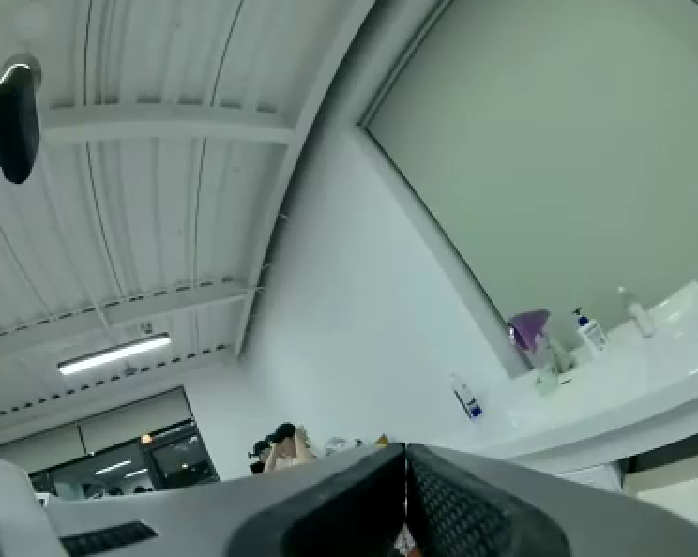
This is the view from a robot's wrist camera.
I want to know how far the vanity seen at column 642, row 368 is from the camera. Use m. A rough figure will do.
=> 0.4 m
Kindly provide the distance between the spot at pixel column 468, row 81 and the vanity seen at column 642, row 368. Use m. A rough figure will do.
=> 1.4 m
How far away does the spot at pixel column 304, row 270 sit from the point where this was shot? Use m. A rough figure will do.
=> 2.4 m
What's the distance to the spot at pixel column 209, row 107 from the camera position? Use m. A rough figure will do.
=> 1.6 m
